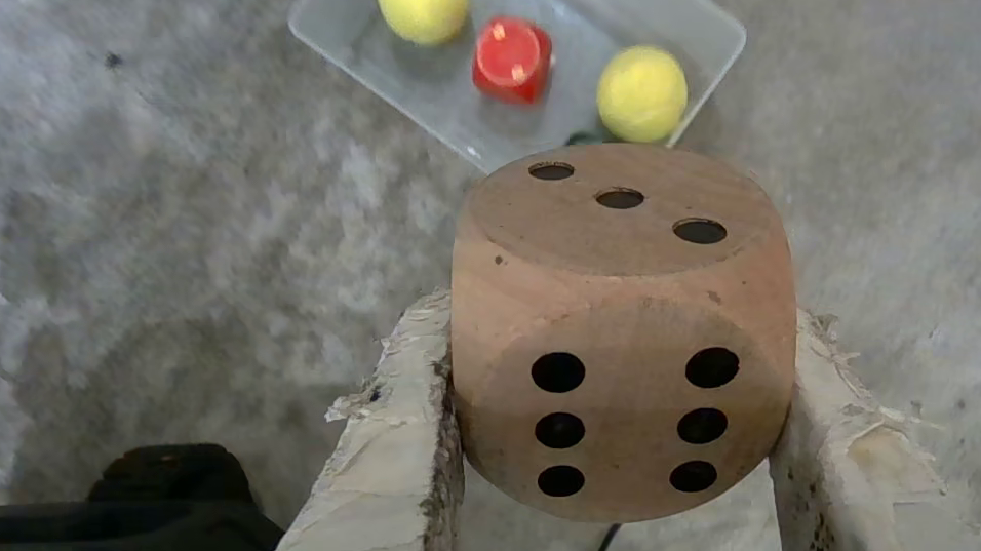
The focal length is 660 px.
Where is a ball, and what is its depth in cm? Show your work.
Pixel: (641, 81)
Edge pixels: (597, 94), (687, 94)
Apparent span = 687 - 597 = 90 px
Physical span ≈ 6.2 cm
Distance from the camera = focal length × physical span / apparent span = 660 × 6.2 / 90 = 45.5 cm
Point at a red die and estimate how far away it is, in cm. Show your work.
Pixel: (514, 48)
Edge pixels: (475, 52), (549, 67)
Apparent span = √((549 - 475)² + (67 - 52)²) = 76 px
Physical span ≈ 5.3 cm
Distance from the camera = focal length × physical span / apparent span = 660 × 5.3 / 76 = 46.0 cm
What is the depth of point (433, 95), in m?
0.515
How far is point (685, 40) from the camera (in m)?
0.472
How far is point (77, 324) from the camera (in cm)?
55.8
